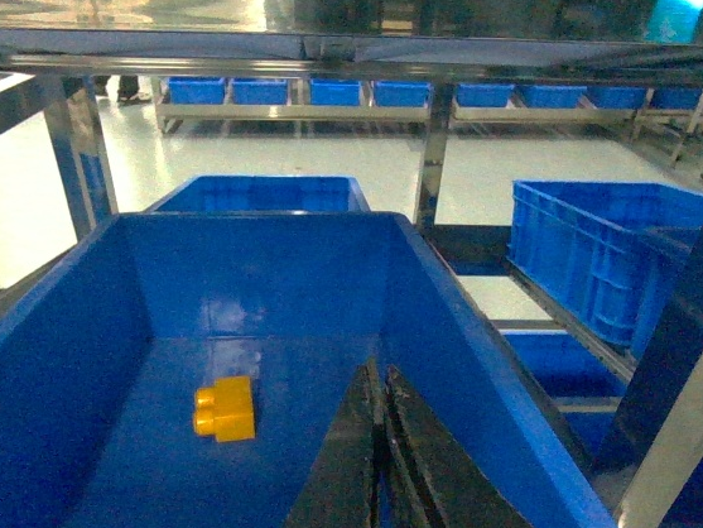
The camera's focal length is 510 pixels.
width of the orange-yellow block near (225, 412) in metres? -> 0.055
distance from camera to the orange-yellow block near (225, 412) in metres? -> 0.483
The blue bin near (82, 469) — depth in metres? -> 0.446
